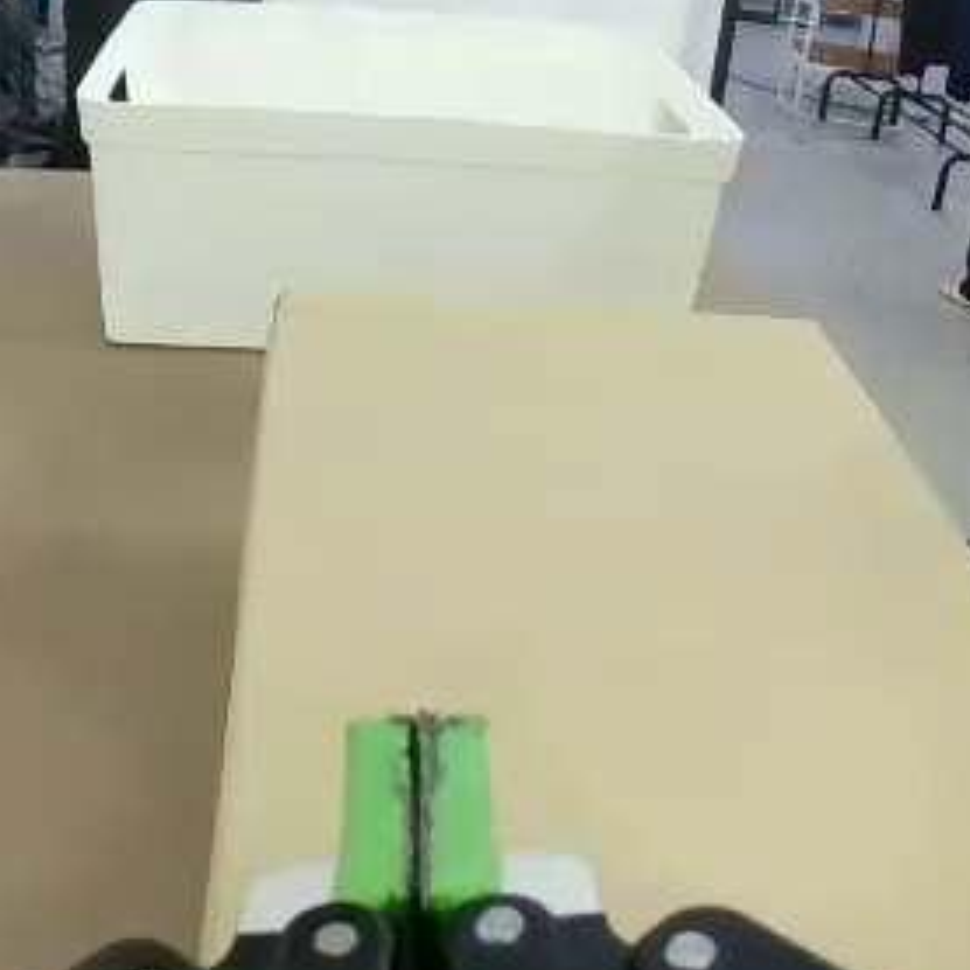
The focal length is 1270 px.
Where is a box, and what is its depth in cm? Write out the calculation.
Location: (278, 148)
Opposite edges: (96, 173), (733, 173)
Apparent span = 733 - 96 = 637 px
True span ≈ 33.3 cm
Distance from the camera = focal length × true span / apparent span = 1270 × 33.3 / 637 = 66.4 cm
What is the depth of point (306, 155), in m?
0.636
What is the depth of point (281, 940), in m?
0.104
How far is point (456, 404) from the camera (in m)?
0.409
